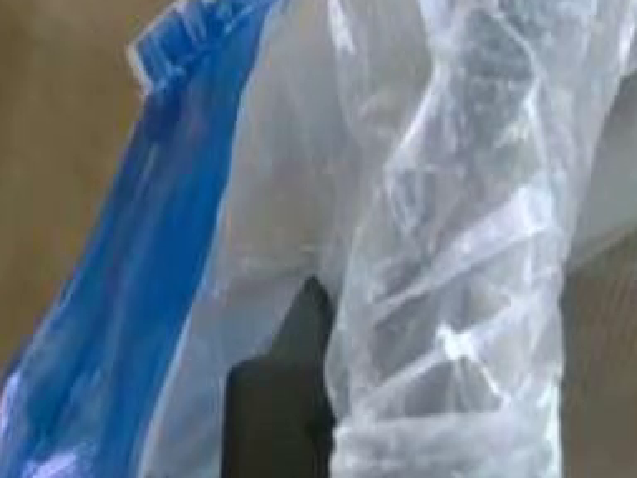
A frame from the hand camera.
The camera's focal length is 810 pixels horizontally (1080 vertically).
> What's the range from the camera to the spot at pixel (447, 312)? Reply in plain English.
That's 9.9 cm.
> What's the range from the camera to the spot at pixel (284, 287)? Reply in plain English.
That's 14.3 cm.
> What's the range from the camera to the spot at pixel (534, 15)? Reply in plain English.
That's 10.5 cm.
